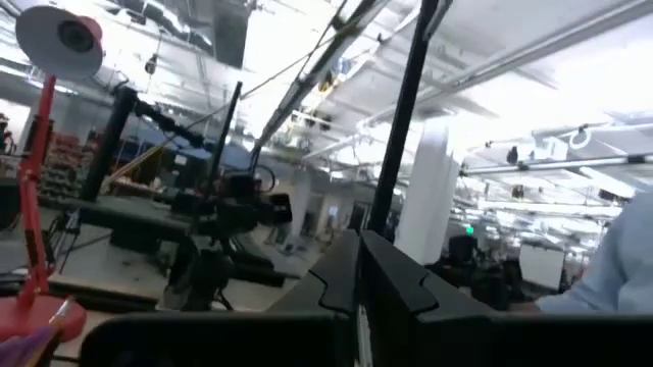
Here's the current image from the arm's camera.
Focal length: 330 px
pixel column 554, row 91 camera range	3.26 meters
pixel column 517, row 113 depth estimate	3.73 meters
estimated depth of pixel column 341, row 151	4.74 meters
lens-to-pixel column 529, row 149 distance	4.00 meters
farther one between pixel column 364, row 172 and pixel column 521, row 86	pixel column 364, row 172
